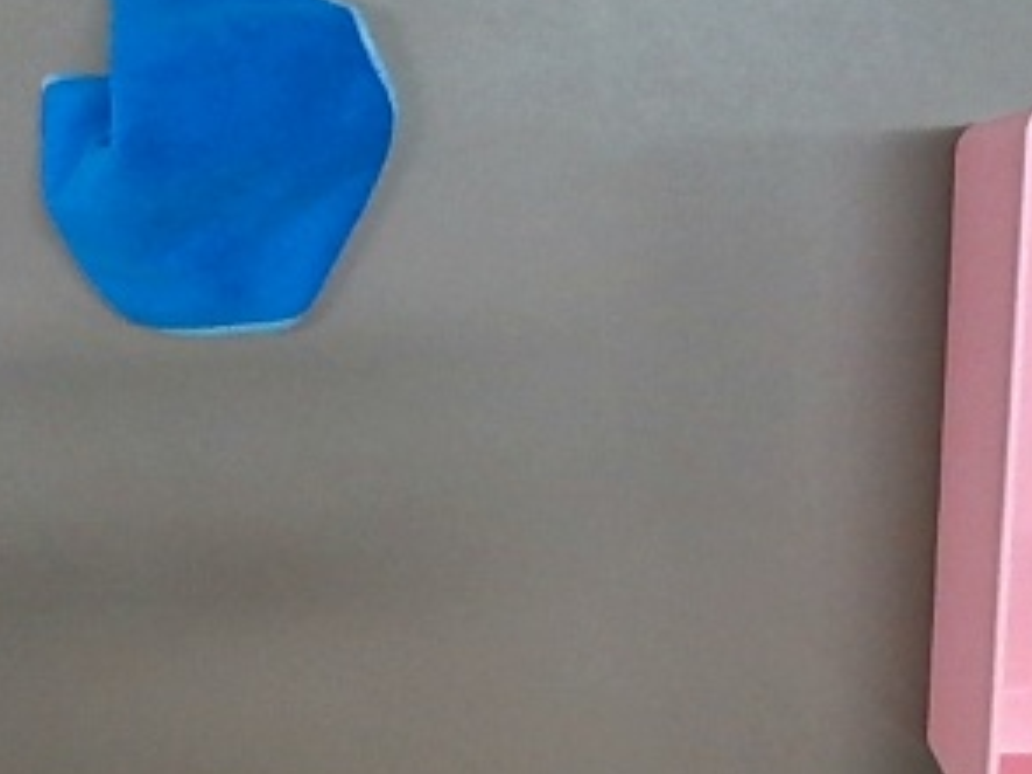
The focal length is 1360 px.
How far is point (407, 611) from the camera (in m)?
0.652
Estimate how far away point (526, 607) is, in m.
0.650
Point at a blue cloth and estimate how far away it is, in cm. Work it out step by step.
Pixel: (211, 169)
Edges: (113, 60), (376, 176)
Apparent size = sqrt((376 - 113)^2 + (176 - 60)^2) = 287 px
Real size: about 12.3 cm
Distance = focal length * real size / apparent size = 1360 * 12.3 / 287 = 58.3 cm
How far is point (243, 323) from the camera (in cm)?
62.1
